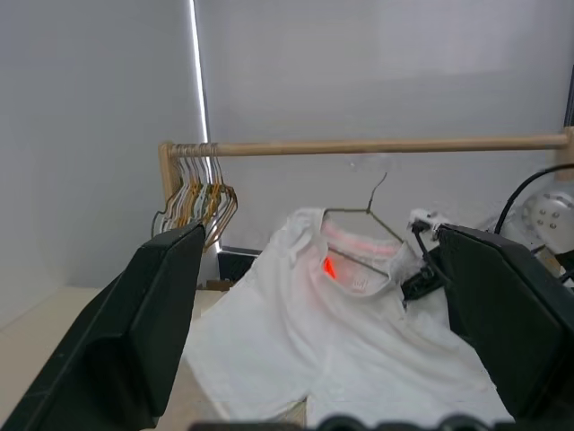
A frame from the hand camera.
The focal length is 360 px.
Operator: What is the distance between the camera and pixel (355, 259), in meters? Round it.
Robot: 0.53 meters
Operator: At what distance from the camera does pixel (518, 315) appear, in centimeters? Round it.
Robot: 7 centimeters
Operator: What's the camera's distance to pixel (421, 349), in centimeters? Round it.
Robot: 46 centimeters
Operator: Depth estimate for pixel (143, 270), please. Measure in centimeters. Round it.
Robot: 7 centimeters
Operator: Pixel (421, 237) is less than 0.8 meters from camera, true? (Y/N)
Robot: Y
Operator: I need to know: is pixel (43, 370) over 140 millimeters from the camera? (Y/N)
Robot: N
